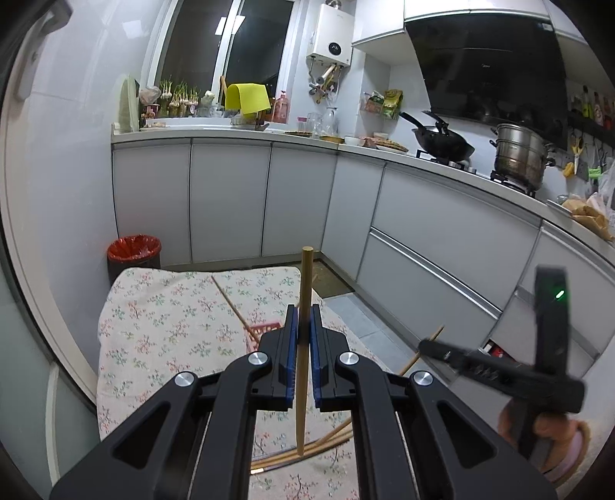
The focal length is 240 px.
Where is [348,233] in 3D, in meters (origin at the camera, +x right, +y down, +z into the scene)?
(0.241, -0.114, 1.268)

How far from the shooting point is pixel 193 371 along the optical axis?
398mm

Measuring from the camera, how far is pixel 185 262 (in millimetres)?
1145

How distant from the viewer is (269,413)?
1.157 ft

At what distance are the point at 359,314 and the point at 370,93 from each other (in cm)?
149.9

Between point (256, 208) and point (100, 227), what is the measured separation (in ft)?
2.55

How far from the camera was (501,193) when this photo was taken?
0.52 m

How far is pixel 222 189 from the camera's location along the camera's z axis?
3.520 ft

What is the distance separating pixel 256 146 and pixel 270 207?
1.105 feet

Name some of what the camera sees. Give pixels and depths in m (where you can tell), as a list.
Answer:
- window [230,57]
- cabinet fronts [230,200]: 1.117 m

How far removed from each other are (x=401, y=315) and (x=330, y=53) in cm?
176.9

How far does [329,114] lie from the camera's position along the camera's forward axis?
1.54 m

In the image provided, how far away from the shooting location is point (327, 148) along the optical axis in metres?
1.22

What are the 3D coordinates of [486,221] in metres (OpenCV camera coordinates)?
(0.590, -0.108, 0.592)

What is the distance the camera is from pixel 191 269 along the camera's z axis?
1.18m

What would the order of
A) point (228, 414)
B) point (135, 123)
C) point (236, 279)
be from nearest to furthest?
point (228, 414) < point (236, 279) < point (135, 123)

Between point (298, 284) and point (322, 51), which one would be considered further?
point (322, 51)

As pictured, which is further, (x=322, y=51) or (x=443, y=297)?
(x=322, y=51)
